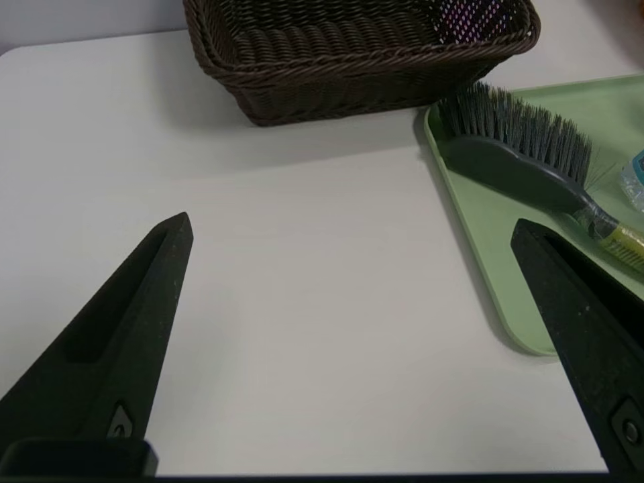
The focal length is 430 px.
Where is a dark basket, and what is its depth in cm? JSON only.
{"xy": [312, 59], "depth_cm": 33.5}
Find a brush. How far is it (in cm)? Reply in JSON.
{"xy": [516, 148], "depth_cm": 37.4}
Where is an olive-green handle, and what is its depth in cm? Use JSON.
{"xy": [629, 243], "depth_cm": 35.6}
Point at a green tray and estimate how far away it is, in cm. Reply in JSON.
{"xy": [623, 109], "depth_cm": 46.3}
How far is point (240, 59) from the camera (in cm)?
46.2
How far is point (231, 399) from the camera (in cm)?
31.6
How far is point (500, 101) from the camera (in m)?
0.389
